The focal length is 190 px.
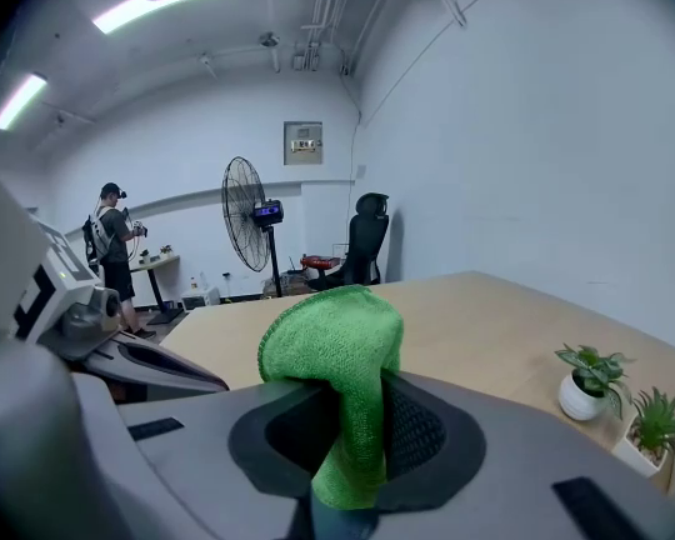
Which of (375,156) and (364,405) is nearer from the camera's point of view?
(364,405)

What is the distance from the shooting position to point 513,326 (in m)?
0.27

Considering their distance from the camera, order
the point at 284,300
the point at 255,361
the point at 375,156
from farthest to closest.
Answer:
1. the point at 375,156
2. the point at 284,300
3. the point at 255,361

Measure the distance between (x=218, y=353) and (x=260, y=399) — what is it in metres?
0.30

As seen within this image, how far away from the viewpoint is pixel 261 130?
6.282ft

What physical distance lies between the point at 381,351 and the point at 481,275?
0.73 m

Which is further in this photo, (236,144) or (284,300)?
(236,144)

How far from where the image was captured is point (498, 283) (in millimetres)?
506

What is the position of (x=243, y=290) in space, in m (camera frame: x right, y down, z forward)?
(-1.269, 0.268, 2.441)

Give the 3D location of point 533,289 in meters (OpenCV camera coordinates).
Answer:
(0.620, 0.059, 0.419)

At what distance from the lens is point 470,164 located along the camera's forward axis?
687 millimetres

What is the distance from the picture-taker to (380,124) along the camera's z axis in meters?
1.52

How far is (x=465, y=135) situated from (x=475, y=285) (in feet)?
2.42

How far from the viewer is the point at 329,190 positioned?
2.22 m

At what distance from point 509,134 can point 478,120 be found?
0.19 metres

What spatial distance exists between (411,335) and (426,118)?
128.6 centimetres

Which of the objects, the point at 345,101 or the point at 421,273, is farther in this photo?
the point at 345,101

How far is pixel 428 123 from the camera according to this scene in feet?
2.98

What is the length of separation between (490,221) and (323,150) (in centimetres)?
206.7

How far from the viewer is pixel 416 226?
3.940 ft

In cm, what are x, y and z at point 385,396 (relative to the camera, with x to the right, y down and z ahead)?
(2.2, 6.1, 7.8)

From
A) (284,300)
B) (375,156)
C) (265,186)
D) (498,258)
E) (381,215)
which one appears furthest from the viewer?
(265,186)

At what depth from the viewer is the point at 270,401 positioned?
0.07 m
